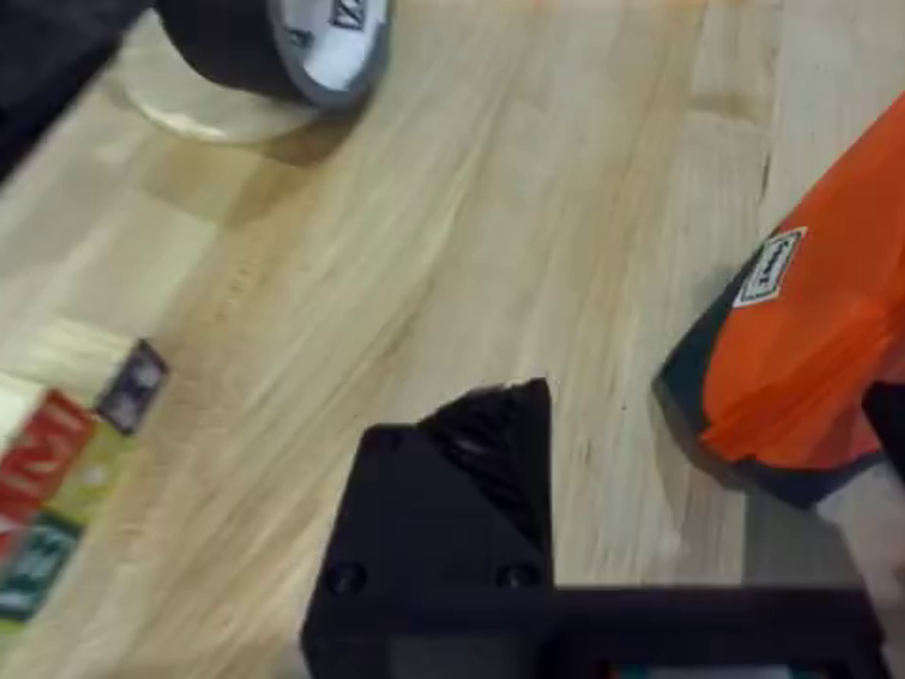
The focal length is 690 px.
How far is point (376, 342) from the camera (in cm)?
27.1
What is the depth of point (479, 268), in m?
0.295
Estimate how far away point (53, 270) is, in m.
0.267
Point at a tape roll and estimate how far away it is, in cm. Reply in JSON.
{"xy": [293, 49], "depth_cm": 25.2}
